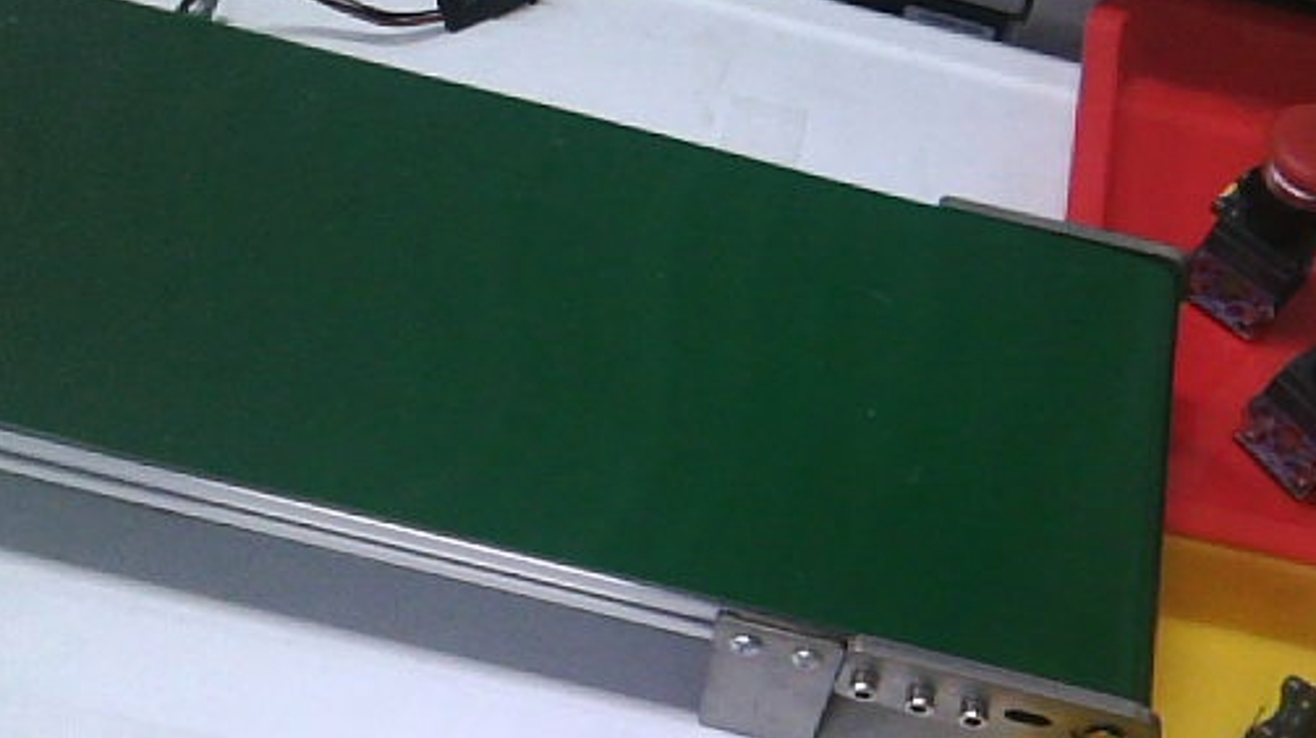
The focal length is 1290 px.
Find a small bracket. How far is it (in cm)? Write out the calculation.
Location: (773, 671)
Endpoints: (710, 666), (829, 696)
Span in pixels = sqrt((829 - 710)**2 + (696 - 666)**2) = 123 px
True span ~ 3.3 cm
Distance = focal length * true span / span in pixels = 1290 * 3.3 / 123 = 34.6 cm
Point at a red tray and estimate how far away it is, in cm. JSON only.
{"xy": [1191, 69], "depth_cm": 52.5}
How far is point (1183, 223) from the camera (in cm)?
49.9
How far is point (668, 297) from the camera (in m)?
0.364
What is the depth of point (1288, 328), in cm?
47.6
